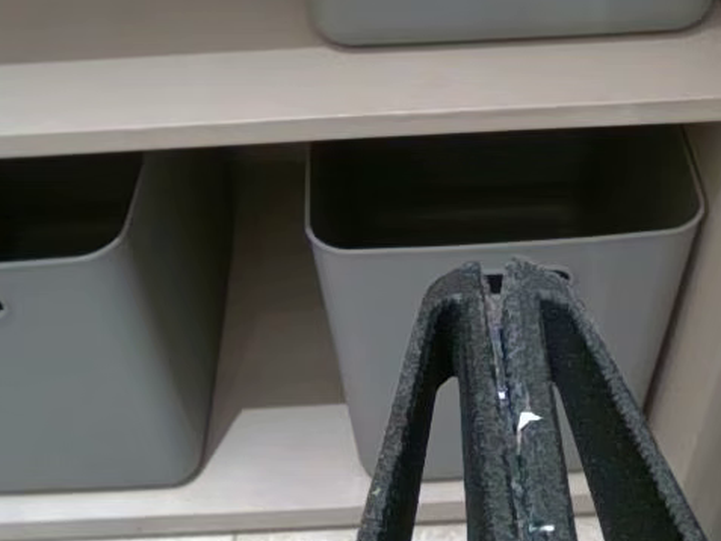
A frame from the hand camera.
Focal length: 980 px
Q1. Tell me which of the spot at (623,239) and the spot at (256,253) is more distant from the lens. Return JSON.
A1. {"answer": "spot at (256,253)"}

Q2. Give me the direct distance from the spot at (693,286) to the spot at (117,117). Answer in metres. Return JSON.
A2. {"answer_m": 0.378}

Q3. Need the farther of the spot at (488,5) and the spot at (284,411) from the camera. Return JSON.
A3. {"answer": "spot at (284,411)"}

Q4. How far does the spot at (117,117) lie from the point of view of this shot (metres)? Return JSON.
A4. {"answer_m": 0.545}

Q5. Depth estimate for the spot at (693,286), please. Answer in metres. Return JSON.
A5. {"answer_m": 0.642}

